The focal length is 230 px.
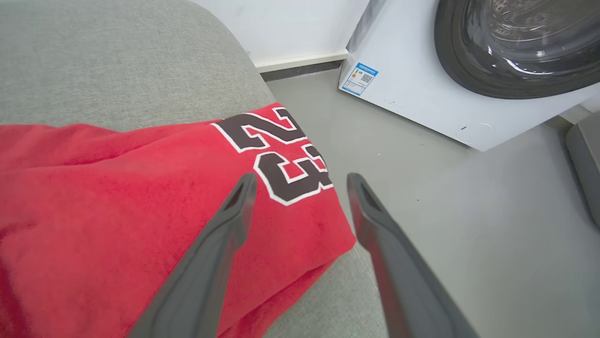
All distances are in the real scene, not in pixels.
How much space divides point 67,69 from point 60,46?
3.1 centimetres

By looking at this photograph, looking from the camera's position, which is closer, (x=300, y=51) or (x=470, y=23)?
(x=470, y=23)

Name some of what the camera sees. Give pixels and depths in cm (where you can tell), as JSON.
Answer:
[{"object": "garment", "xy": [140, 197]}, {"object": "white washing machine", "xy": [468, 70], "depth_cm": 53.4}]

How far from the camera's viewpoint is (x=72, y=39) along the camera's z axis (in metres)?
0.190

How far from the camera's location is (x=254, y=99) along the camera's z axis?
0.752 ft

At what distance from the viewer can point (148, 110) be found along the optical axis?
0.591ft

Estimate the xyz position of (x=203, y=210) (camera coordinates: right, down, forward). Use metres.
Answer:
(-0.053, 0.024, 0.126)

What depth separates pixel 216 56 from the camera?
0.238 m

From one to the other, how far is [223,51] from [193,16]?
66mm

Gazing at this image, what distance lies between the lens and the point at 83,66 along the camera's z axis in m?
0.180

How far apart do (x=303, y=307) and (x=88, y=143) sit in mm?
167

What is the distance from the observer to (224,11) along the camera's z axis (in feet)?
1.487

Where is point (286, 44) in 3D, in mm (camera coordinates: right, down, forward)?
(-31, -319, 597)

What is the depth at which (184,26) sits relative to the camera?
244mm

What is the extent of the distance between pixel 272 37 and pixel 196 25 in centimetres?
34.5

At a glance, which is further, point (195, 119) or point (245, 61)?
point (245, 61)

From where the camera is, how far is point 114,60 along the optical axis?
0.631 ft
